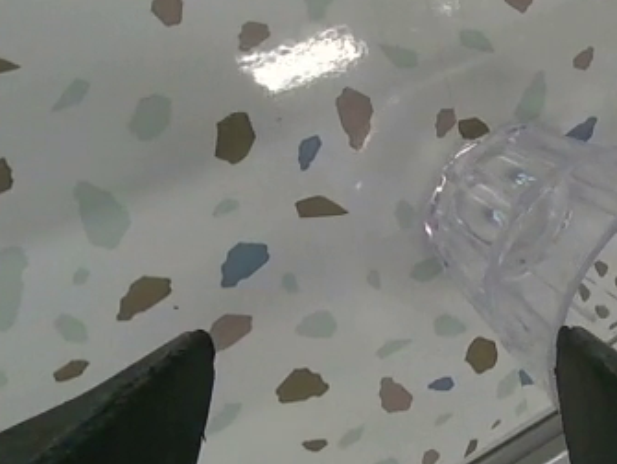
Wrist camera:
Input: Find the depth of the spot at 345,34. Use cm. Number only.
Output: 22.2
Input: Depth to the spot at 262,256, please. Use cm. Number only.
Output: 24.3
Input: I'd like the distance from the camera to the spot at 135,129. Use cm. Number only.
Output: 21.4
Input: Is the separation between the spot at 69,127 and the camera under 42 cm? Return a boolean.
Output: true
